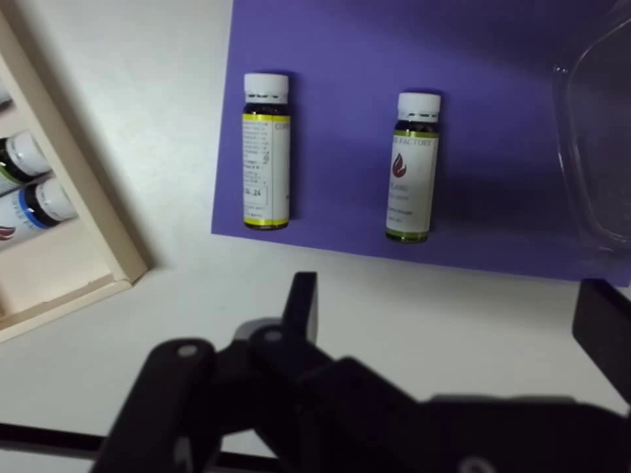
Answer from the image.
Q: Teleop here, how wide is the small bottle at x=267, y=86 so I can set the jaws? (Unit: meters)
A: 0.023 m
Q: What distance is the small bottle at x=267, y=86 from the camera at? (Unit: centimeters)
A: 23.7 cm
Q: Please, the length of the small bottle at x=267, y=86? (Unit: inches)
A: 3.1 in
